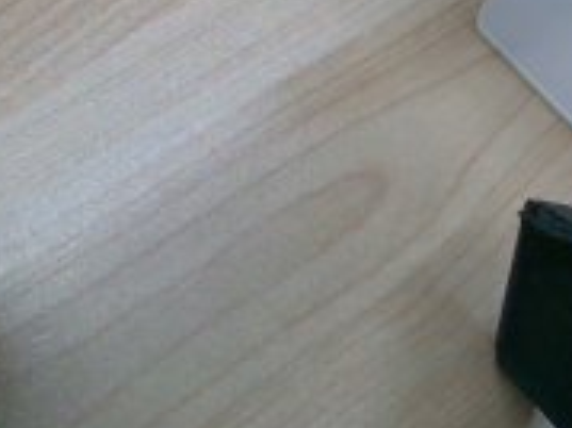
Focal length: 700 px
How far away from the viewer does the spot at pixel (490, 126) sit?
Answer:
I'd say 12.5 cm.
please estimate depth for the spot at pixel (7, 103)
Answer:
The camera is 11.2 cm from the spot at pixel (7, 103).
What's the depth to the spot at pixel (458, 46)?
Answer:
It's 13.3 cm away.
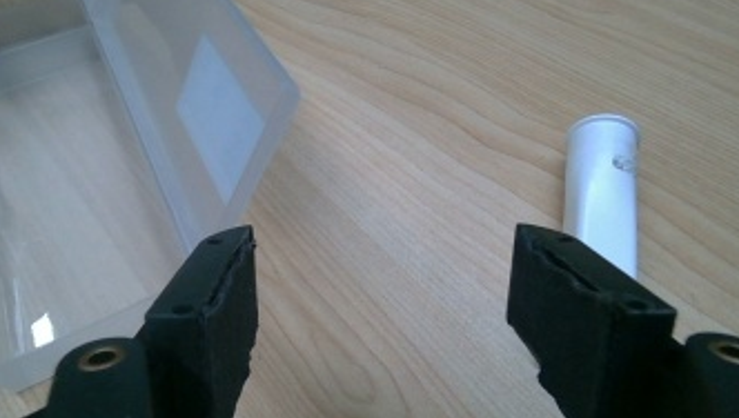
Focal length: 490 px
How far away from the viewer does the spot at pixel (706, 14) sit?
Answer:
I'd say 27.3 cm.
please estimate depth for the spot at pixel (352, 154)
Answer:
The camera is 21.2 cm from the spot at pixel (352, 154).
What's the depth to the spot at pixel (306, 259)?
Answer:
It's 18.0 cm away.
